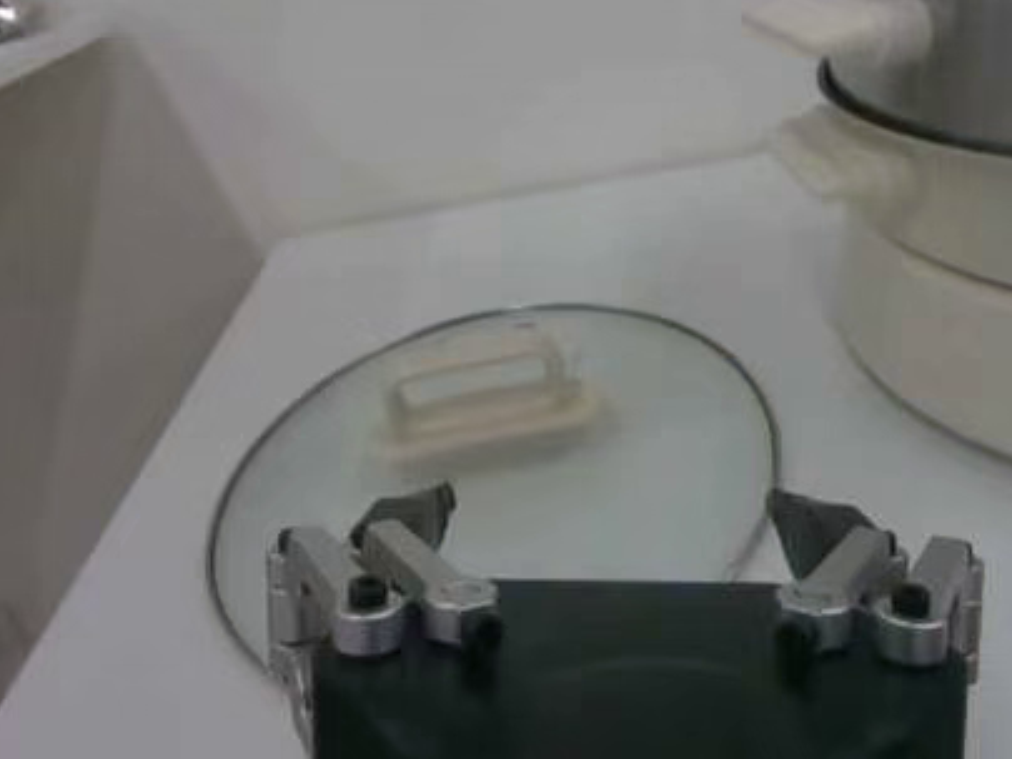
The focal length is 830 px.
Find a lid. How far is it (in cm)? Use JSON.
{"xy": [589, 422], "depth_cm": 43.2}
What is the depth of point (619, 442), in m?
0.41
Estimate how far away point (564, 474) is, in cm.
40.2
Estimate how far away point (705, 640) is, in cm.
14.7
